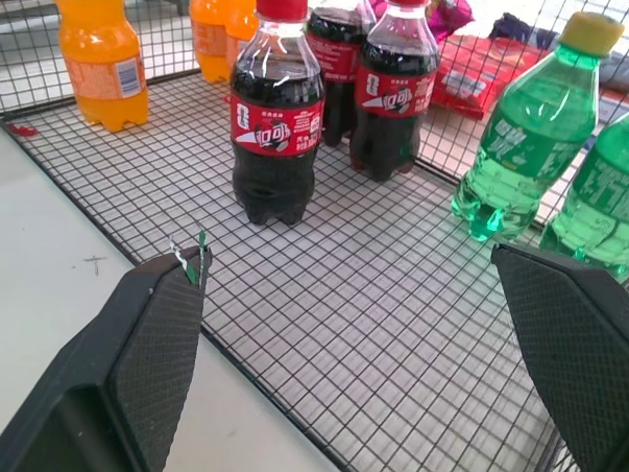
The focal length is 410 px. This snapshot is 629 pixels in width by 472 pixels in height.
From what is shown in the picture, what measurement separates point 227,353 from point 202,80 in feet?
1.232

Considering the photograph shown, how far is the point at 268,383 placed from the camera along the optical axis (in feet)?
0.733

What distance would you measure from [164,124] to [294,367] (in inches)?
11.84

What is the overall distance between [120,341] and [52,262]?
255mm

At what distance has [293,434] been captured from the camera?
0.207m

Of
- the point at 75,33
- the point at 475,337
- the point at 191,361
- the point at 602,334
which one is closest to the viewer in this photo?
the point at 602,334

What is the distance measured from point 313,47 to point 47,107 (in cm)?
28.5

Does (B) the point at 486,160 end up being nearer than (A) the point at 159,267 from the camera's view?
No

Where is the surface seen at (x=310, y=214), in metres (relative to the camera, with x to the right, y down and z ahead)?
(-0.003, -0.017, 0.336)

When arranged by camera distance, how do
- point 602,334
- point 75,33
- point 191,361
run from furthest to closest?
point 75,33, point 191,361, point 602,334

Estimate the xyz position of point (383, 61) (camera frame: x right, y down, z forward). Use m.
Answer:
(0.051, -0.130, 0.305)

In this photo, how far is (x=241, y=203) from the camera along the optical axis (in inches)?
13.21

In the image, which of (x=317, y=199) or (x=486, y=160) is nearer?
(x=486, y=160)

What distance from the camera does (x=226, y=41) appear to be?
43.5 centimetres

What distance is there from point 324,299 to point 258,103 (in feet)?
0.430

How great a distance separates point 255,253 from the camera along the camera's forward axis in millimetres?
296

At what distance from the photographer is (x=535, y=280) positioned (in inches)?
3.27

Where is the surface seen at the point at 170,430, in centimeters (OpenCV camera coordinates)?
(-2.6, 3.6, 7.5)

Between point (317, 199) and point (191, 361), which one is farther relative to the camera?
point (317, 199)

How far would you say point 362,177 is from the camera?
383 millimetres

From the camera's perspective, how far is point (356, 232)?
32.6 centimetres

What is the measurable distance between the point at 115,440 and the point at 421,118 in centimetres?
33.5

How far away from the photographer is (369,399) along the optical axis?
8.83 inches
